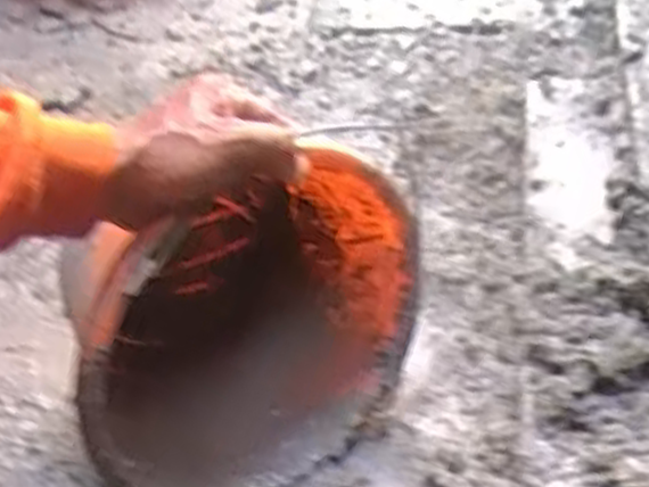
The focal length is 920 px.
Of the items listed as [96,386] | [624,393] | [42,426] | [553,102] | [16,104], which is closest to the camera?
[16,104]

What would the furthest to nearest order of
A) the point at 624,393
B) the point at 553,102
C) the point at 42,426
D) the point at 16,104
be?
1. the point at 553,102
2. the point at 42,426
3. the point at 624,393
4. the point at 16,104

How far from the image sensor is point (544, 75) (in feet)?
2.848

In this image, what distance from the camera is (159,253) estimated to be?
1.651 feet

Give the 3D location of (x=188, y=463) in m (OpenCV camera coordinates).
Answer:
(-0.094, 0.153, 0.644)

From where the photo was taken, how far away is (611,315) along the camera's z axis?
2.097 feet

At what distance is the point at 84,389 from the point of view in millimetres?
512

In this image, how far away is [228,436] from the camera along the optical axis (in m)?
0.657

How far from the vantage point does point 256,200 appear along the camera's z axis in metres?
0.709

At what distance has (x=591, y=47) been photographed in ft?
2.946

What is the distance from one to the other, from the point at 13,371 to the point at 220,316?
166 mm

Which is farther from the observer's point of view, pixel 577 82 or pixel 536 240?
pixel 577 82

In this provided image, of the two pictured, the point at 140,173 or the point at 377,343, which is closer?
the point at 140,173

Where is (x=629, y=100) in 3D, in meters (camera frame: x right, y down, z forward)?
(0.272, -0.128, 0.805)

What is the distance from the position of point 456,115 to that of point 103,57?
1.335 feet

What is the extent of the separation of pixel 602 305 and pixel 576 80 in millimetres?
285

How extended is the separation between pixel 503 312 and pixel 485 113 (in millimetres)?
262

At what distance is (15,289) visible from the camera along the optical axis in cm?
77.4

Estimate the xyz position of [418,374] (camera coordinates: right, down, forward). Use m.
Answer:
(0.071, 0.099, 0.688)

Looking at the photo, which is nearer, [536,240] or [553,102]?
[536,240]

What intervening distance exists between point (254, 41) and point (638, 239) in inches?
20.27

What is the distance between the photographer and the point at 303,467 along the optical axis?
0.636m

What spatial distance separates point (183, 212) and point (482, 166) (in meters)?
0.400
